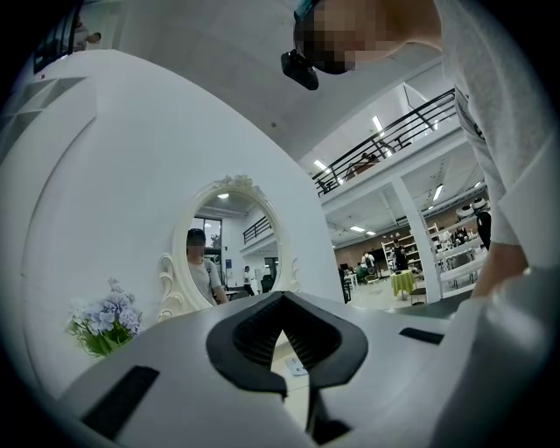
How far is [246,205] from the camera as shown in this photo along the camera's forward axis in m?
0.619

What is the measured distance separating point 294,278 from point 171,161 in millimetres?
779

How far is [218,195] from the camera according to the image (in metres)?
0.524

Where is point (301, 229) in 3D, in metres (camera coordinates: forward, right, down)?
(0.831, 0.138, 0.027)

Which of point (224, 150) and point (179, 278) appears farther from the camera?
point (224, 150)

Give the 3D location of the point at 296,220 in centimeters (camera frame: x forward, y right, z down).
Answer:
(81.8, 10.3, -2.8)

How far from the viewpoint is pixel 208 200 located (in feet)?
1.628

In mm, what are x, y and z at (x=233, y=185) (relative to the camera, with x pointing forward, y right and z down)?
(563, -209, -178)

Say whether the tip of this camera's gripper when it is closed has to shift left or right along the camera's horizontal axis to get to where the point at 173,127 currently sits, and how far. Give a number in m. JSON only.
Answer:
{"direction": "left", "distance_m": 0.513}

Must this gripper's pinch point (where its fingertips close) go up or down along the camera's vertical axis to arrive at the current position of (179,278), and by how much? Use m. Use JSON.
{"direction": "down", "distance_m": 0.122}

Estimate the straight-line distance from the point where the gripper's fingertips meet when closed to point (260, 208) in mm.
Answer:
576

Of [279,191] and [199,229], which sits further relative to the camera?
[279,191]

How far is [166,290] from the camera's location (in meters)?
0.327

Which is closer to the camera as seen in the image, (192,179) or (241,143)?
(192,179)

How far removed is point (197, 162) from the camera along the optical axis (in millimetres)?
492

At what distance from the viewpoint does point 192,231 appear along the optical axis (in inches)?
17.25

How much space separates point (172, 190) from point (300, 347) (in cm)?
58.3

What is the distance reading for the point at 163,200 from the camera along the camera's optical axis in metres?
0.386

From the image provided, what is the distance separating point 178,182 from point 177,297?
16.44 inches

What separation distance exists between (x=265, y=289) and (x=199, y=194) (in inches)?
19.21

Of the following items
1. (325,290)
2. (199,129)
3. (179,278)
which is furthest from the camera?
(325,290)

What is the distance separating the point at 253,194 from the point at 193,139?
0.403 meters

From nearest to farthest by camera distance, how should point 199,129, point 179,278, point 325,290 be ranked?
1. point 179,278
2. point 199,129
3. point 325,290

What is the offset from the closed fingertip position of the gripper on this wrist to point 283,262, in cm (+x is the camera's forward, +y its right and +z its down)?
(54.1, 0.9, 13.2)

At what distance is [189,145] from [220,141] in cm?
16.9

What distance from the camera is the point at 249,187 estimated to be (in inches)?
24.50

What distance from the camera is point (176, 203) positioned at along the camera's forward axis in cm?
41.4
